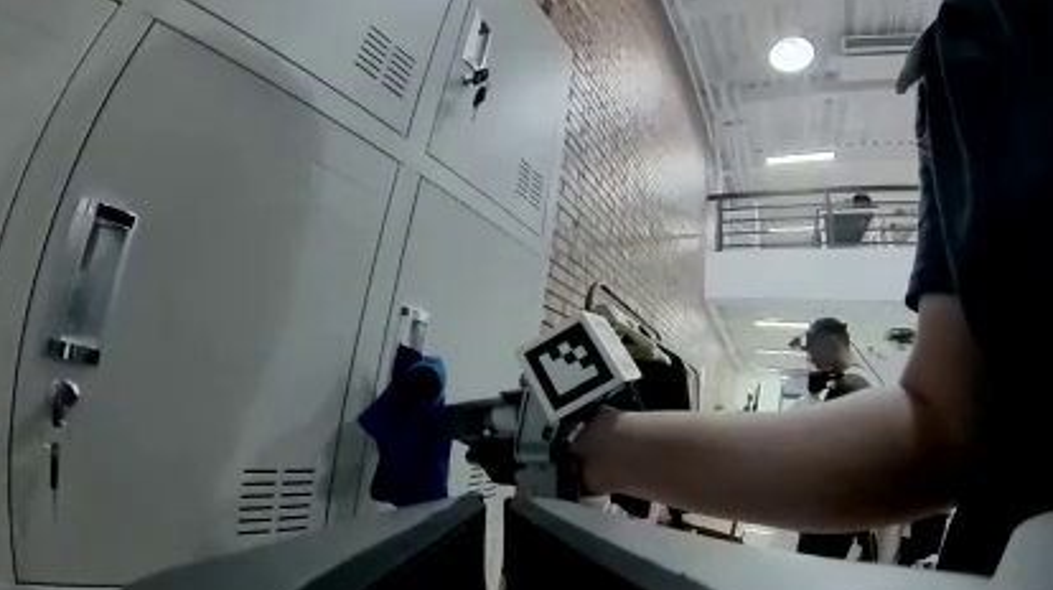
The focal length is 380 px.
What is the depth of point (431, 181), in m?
0.424
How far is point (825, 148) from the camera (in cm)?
396.3
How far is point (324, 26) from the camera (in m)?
0.301
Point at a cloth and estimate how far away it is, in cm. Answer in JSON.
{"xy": [405, 423], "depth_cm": 33.4}
